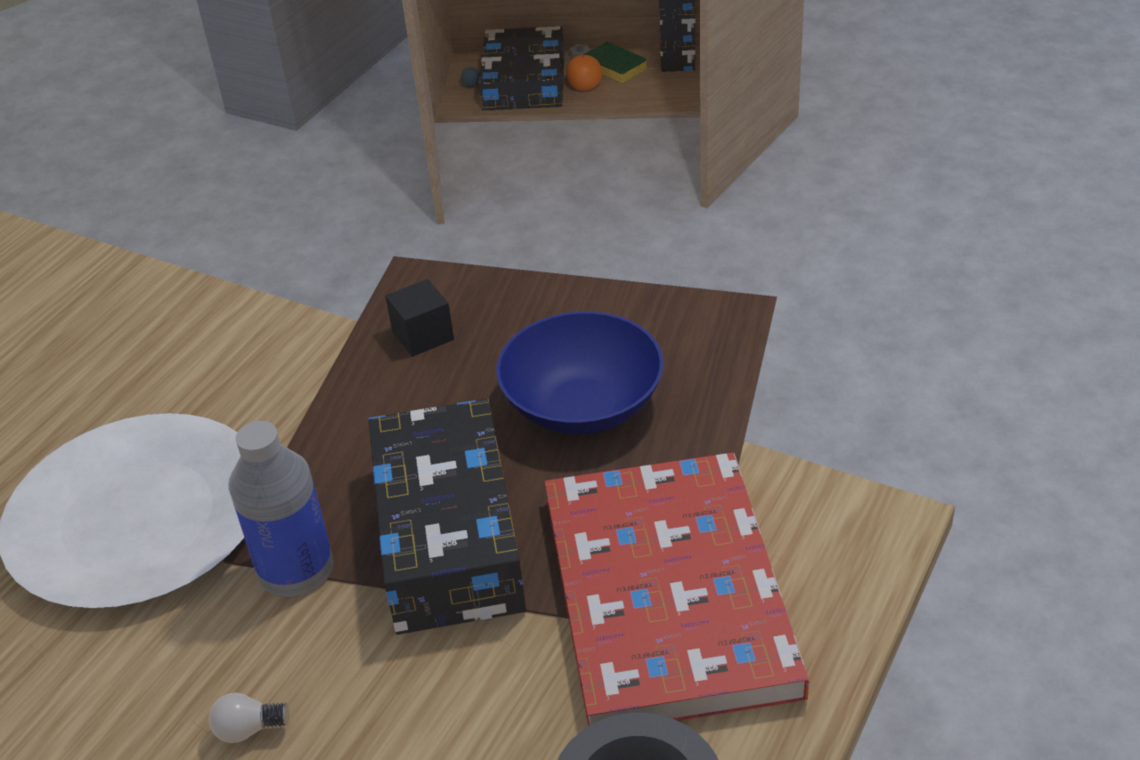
Prompt: please estimate depth for the bowl at x=580, y=371
(Unit: cm)
Response: Approx. 127.0 centimetres.

Prompt: Looking at the book, how wide is it, in cm?
Response: Approx. 15.6 centimetres.

Prompt: width of the bowl at x=580, y=371, in cm?
Response: Approx. 14.2 centimetres.

Prompt: Say which is more distant from the camera: the book or the cube at x=419, y=317.
Response: The cube.

Prompt: 20 centimetres wide hole, the box at x=443, y=518 pass or not
Write 1 for yes and 0 for no.
Response: 1

Prompt: The cube at x=419, y=317 width, in cm?
Response: Approx. 5.8 centimetres.

